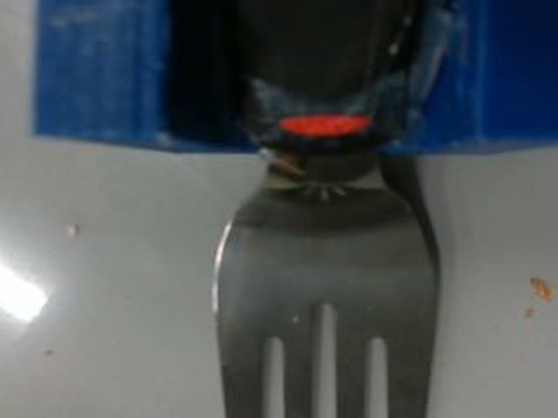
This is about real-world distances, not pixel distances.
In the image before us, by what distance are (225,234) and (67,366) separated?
0.05 m

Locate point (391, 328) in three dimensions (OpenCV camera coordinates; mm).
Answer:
(20, 24, 104)

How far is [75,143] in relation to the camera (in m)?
0.10

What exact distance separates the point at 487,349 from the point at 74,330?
0.09 meters

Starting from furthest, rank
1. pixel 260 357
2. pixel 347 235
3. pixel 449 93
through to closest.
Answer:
pixel 260 357, pixel 347 235, pixel 449 93

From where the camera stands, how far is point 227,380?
112mm

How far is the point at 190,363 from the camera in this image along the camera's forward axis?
116 millimetres

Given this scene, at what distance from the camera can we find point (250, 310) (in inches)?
3.72

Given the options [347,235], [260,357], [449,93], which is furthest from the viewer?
[260,357]

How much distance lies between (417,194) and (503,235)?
18 millimetres

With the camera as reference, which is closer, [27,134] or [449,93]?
[449,93]

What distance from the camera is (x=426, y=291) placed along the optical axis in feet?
0.33

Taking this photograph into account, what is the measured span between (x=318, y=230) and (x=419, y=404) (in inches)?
1.99

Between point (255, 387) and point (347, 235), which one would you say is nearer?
point (347, 235)

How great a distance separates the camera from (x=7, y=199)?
0.346 ft

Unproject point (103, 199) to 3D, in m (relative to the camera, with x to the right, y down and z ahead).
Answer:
(-0.036, -0.001, 0.104)

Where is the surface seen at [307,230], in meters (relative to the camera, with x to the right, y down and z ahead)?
(0.003, 0.004, 0.086)

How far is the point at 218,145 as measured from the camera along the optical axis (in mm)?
60

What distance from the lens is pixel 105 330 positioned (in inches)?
4.50

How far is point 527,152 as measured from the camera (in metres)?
0.09

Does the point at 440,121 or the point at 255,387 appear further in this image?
the point at 255,387

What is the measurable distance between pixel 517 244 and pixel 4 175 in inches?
3.88

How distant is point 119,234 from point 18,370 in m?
0.04
